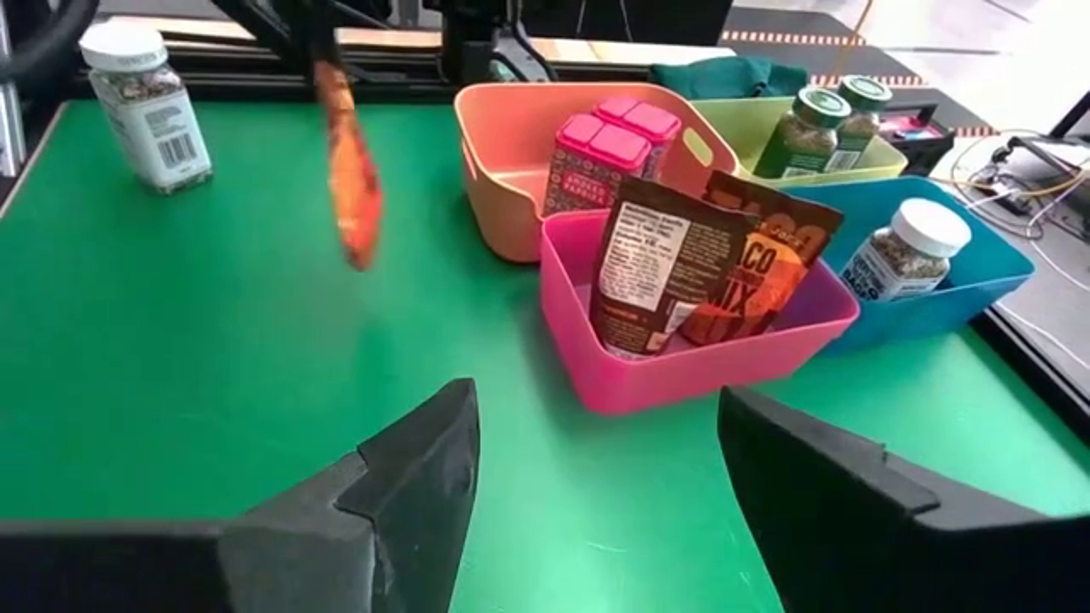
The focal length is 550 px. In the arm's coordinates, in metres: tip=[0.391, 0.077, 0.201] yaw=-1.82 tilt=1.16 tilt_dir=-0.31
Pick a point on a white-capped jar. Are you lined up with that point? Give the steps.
White-capped jar: at (903, 247)
Going straight down, the gripper lands: below the image
Error right in the image ≈ 0.233 m
Error up in the image ≈ 0.220 m
Image right, in the arm's axes = (cos(yaw), sin(yaw)) = (cos(-1.82), sin(-1.82)) = (-0.247, -0.969)
Image up, in the arm's axes = (-sin(yaw), cos(yaw)) = (0.969, -0.247)
Move = error right · image right + error up · image up = 0.233 · (-0.247, -0.969) + 0.220 · (0.969, -0.247) = (0.156, -0.280) m
Target = tip + move = (0.391, 0.077) + (0.156, -0.280) = (0.547, -0.203) m
Distance to move = √(0.156² + (-0.280)²) = 0.321 m
Lined up (within 0.02 m)? 0.321 ≥ 0.02, so no
